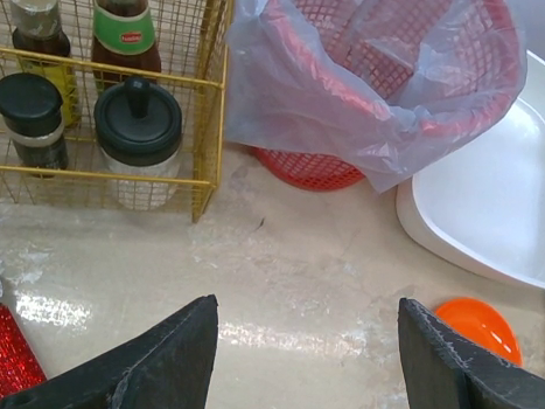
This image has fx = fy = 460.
Should the hand be moved left or right to match up with the black-lidded jar at (27, 101)? Answer: Left
I need the approach-axis distance from the fingertips to the black-lidded jar at (27, 101). Answer: 20.3 centimetres
